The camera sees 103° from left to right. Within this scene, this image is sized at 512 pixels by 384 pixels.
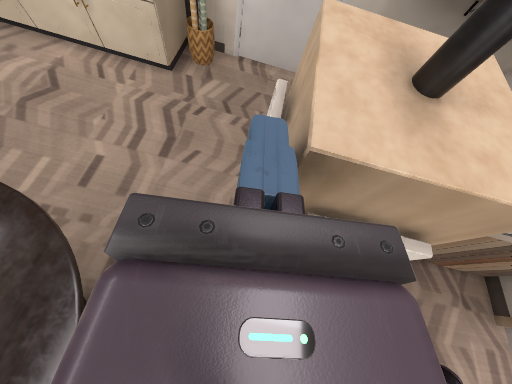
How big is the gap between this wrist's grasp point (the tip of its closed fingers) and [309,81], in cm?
5.9

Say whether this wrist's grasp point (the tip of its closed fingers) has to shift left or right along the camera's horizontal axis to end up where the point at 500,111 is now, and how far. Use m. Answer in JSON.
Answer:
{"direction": "right", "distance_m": 0.171}

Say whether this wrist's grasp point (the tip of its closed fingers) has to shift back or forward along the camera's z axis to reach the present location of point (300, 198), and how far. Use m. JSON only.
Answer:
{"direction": "back", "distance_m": 0.045}

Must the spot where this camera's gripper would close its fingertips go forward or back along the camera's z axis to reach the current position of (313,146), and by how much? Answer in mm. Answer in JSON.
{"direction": "back", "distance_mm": 22}

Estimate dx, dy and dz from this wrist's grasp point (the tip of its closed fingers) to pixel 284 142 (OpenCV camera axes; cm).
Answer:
(0.9, 0.7, -2.6)

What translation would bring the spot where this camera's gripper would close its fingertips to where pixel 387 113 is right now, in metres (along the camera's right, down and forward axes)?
(0.076, -0.017, -0.002)

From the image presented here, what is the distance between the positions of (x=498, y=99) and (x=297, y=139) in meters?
0.158

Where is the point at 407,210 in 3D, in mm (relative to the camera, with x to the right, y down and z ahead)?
(105, 13, 142)

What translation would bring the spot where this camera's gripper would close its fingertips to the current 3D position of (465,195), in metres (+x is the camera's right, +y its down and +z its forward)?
(0.112, 0.033, -0.013)

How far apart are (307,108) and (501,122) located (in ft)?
0.453

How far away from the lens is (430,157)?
0.383 ft

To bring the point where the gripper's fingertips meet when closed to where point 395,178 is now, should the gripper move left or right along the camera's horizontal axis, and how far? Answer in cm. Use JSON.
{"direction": "right", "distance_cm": 7.2}

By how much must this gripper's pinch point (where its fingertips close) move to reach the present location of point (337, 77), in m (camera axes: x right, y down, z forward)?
(0.047, -0.042, 0.004)

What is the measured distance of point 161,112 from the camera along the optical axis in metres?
1.864

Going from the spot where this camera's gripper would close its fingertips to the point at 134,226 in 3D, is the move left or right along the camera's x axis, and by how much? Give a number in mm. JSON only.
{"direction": "left", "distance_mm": 40}

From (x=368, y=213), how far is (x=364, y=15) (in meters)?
0.163

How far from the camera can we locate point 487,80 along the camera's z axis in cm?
16.2

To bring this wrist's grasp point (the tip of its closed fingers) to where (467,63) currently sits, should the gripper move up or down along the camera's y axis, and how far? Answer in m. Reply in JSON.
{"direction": "up", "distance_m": 0.042}

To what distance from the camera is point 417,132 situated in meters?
0.123

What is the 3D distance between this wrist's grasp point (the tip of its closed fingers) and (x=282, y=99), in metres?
0.100
